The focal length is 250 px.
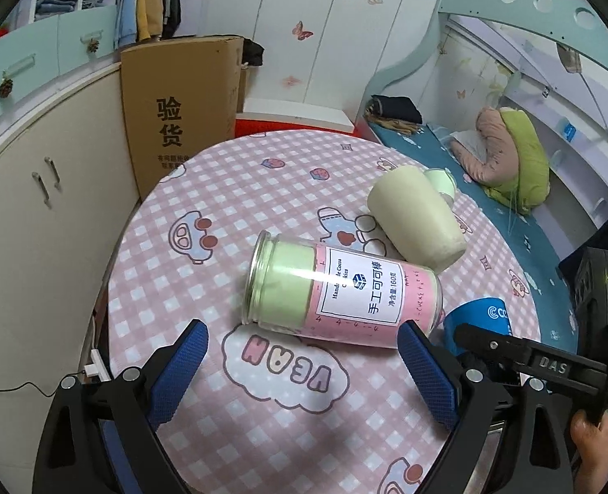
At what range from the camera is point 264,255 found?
0.150 m

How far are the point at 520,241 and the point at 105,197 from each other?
1898mm

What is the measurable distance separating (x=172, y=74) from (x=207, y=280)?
0.872 metres

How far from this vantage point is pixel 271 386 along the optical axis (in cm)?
15.8

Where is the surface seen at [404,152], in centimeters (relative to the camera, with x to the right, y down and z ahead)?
(52.0, -49.2, 117.2)

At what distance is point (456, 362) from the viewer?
2.88 inches

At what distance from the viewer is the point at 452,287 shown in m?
0.255

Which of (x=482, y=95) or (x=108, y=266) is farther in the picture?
(x=482, y=95)

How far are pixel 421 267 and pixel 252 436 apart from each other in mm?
169

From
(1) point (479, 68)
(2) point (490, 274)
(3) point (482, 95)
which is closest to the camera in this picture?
(2) point (490, 274)

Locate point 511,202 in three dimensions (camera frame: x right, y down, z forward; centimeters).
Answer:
(120.7, -26.8, 108.1)

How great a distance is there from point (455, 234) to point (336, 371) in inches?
6.44

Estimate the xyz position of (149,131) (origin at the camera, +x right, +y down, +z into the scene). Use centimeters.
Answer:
(-62.6, -47.5, 81.1)

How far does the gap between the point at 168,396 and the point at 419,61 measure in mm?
1891

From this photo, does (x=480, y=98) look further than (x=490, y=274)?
Yes

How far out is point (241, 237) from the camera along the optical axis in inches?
9.48

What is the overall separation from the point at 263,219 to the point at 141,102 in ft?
2.959

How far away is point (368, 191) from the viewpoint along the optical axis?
341mm

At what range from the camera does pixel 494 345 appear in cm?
12.1

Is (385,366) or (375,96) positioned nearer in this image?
(385,366)

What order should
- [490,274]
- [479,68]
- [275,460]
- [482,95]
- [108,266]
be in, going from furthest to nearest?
[482,95], [479,68], [108,266], [490,274], [275,460]

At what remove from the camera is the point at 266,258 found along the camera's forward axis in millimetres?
149

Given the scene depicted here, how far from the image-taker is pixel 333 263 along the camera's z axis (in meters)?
0.153
